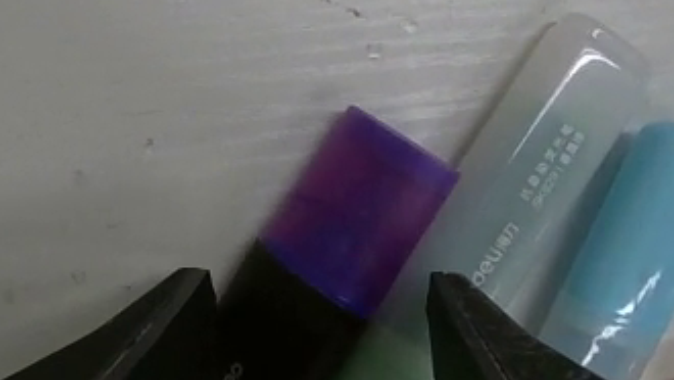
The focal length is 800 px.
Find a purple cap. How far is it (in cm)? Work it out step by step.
Location: (372, 188)
Edges: (311, 282), (405, 139)
Span in the image = √((405 − 311)² + (282 − 139)²) = 171 px
Real span ≈ 3.2 cm
Depth = focal length × real span ÷ span in the image = 800 × 3.2 ÷ 171 = 15.0 cm
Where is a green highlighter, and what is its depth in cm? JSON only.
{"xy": [499, 233], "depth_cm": 16.5}
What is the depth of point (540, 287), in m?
0.170
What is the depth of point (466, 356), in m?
0.104
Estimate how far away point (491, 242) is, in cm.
16.4
